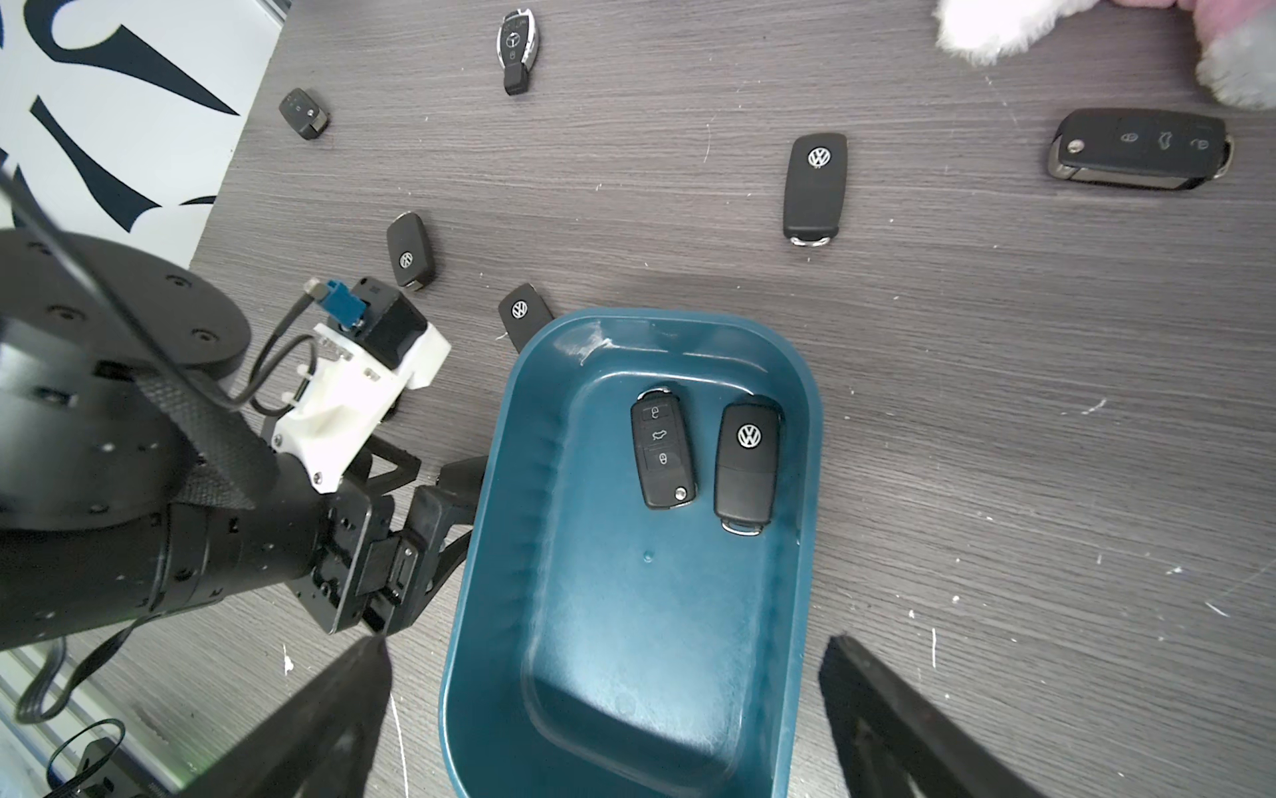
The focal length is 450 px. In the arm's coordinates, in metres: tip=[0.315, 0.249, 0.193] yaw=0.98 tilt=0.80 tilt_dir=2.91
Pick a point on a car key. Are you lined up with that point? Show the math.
Car key: pixel (1145, 147)
Going straight down, the gripper lands at: (728, 580)
Error right in the picture ≈ 0.221 m
Error up in the picture ≈ 0.201 m
Picture right, in the arm's axes = (cos(yaw), sin(yaw)) = (cos(0.98), sin(0.98)) = (0.557, 0.830)
Picture up, in the arm's axes = (-sin(yaw), cos(yaw)) = (-0.830, 0.557)
Move = error right × picture right + error up × picture up = 0.221 × (0.557, 0.830) + 0.201 × (-0.830, 0.557) = (-0.044, 0.295) m
Goal = tip + move = (0.315, 0.249) + (-0.044, 0.295) = (0.271, 0.544) m
Distance to move = √((-0.044)² + 0.295²) = 0.298 m
Lined up (within 0.02 m)? 0.298 ≥ 0.02, so no
